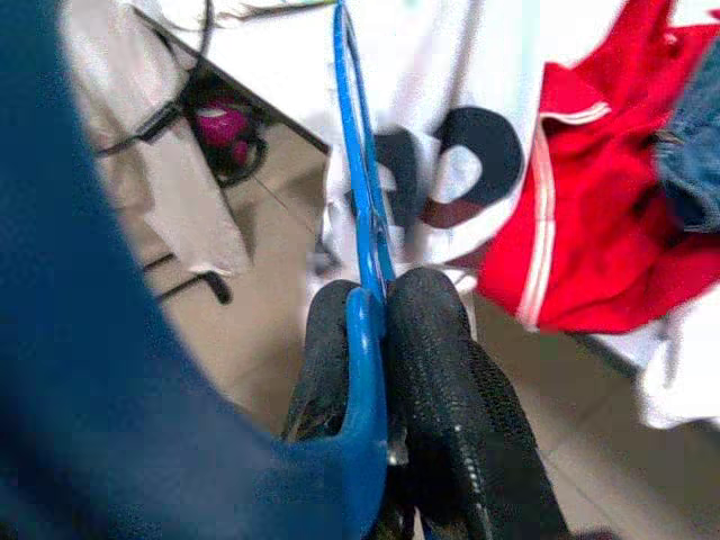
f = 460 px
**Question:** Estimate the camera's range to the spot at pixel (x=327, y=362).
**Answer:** It's 7.1 centimeters away.

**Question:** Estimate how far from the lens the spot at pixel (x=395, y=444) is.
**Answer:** That's 6.3 centimeters.

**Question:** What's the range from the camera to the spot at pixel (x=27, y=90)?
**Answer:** Depth: 6.0 centimeters.

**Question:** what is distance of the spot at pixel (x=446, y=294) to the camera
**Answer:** 8.2 centimeters, roughly.

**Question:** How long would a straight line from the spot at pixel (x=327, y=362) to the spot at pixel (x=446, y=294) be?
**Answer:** Roughly 2.5 centimeters.

